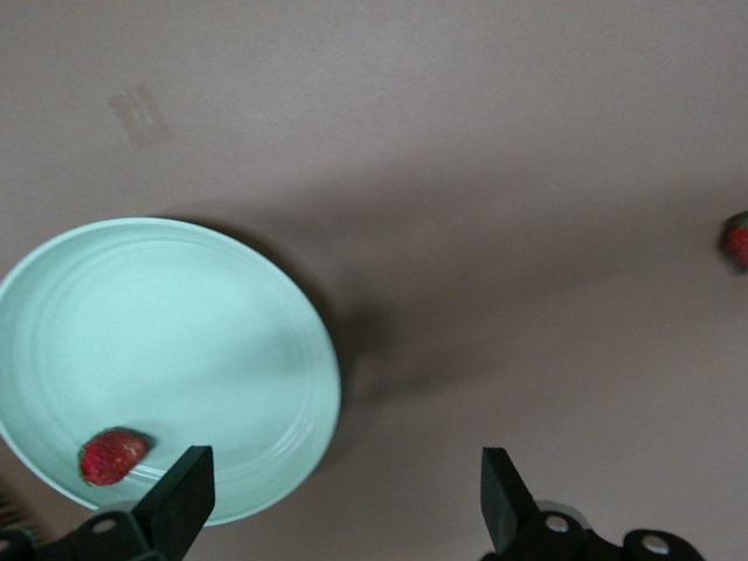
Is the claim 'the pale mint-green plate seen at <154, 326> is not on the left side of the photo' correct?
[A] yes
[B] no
B
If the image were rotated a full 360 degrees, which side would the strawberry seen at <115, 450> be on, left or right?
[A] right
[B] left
B
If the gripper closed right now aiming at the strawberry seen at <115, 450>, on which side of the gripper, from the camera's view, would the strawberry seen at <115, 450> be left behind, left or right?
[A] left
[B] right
A
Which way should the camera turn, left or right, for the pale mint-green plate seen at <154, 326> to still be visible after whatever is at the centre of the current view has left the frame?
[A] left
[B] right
A
